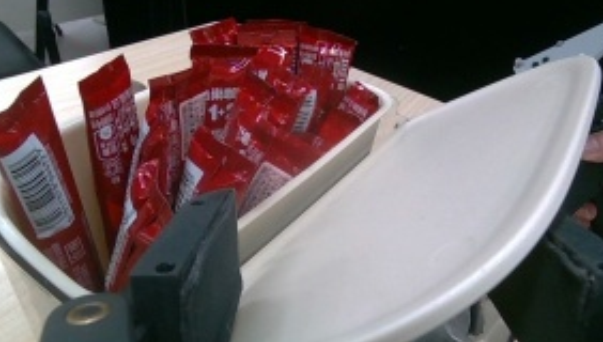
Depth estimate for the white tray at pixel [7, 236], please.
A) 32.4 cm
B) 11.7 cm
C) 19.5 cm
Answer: B) 11.7 cm
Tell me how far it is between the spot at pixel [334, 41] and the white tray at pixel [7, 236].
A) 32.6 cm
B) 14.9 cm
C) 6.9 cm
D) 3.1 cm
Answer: B) 14.9 cm
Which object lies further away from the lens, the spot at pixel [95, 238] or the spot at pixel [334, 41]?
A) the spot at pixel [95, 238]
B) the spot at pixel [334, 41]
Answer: B) the spot at pixel [334, 41]
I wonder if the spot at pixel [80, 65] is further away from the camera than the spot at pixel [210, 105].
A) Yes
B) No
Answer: A) Yes
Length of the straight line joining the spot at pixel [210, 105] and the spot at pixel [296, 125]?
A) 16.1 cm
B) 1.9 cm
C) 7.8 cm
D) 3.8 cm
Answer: D) 3.8 cm
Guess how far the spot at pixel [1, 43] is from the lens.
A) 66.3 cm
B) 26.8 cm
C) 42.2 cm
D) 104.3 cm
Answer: D) 104.3 cm
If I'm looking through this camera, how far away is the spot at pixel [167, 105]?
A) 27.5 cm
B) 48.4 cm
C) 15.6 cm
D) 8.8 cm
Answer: C) 15.6 cm
